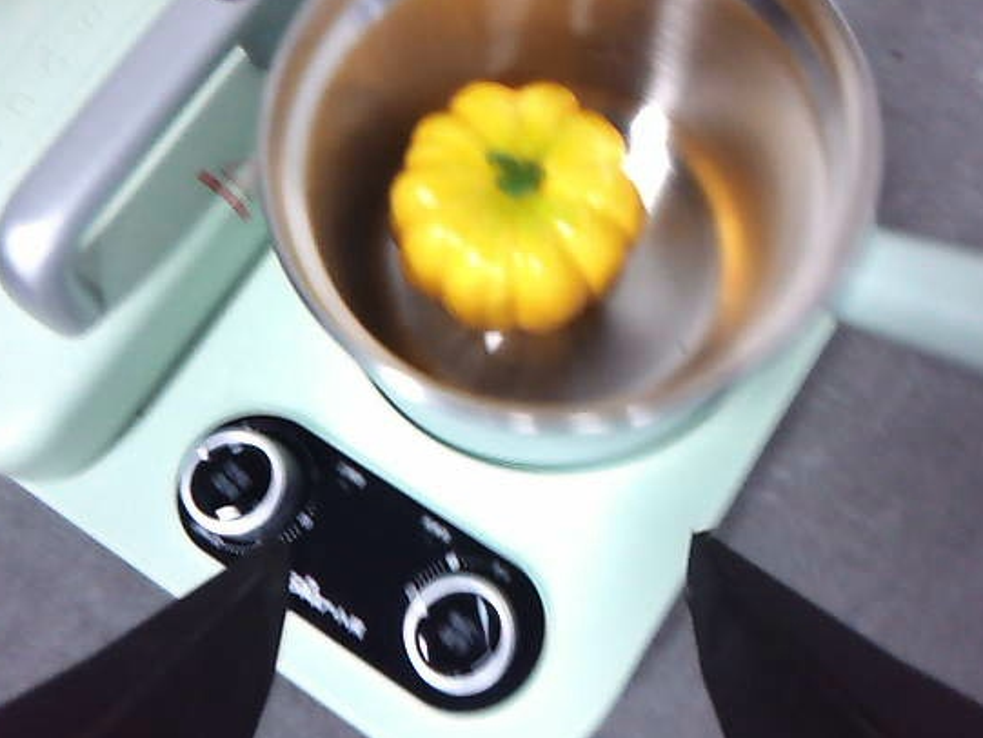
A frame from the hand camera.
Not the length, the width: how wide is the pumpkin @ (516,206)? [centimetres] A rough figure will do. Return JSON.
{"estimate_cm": 8}
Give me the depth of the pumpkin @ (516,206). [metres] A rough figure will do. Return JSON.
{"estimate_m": 0.24}
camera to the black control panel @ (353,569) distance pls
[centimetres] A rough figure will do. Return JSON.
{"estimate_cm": 27}
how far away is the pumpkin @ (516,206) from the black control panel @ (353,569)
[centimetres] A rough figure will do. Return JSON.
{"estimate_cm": 13}
